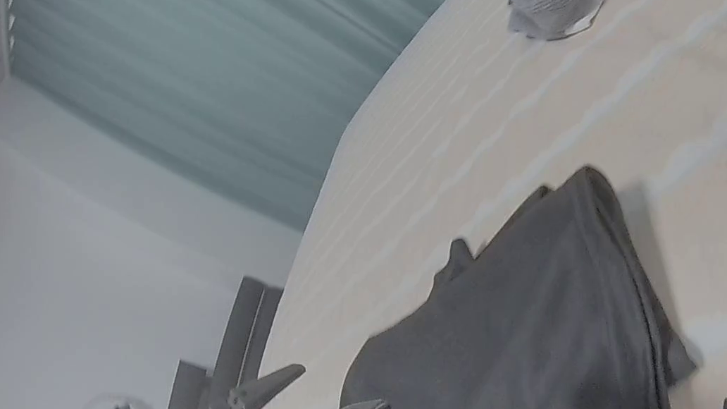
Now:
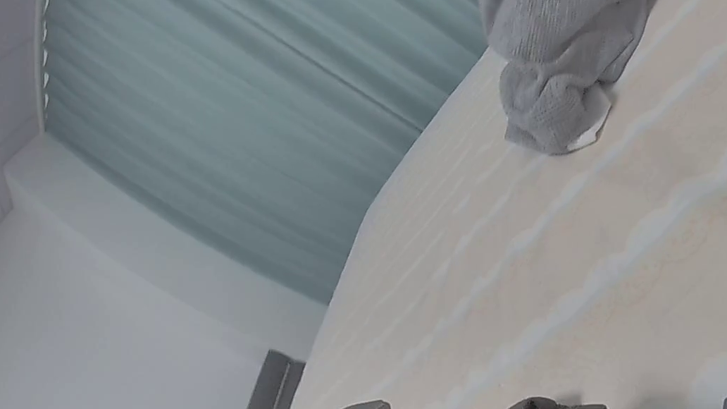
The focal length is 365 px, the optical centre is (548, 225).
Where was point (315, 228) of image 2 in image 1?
[290, 154]
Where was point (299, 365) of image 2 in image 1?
[275, 291]
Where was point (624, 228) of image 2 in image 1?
[613, 79]
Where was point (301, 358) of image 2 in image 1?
[278, 284]
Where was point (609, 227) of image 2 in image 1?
[601, 80]
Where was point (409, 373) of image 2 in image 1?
[415, 234]
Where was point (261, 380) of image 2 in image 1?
[236, 308]
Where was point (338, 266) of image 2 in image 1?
[313, 192]
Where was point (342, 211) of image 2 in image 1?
[318, 135]
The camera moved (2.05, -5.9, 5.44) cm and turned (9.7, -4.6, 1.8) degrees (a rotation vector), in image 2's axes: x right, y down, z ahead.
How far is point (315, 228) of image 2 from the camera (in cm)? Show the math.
Same point in image 1: (290, 154)
Lens distortion: too large to triangulate
Depth ≈ 189.4 cm
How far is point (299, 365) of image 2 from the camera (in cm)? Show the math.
Same point in image 1: (275, 291)
Lens distortion: too large to triangulate
Depth ≈ 199.7 cm
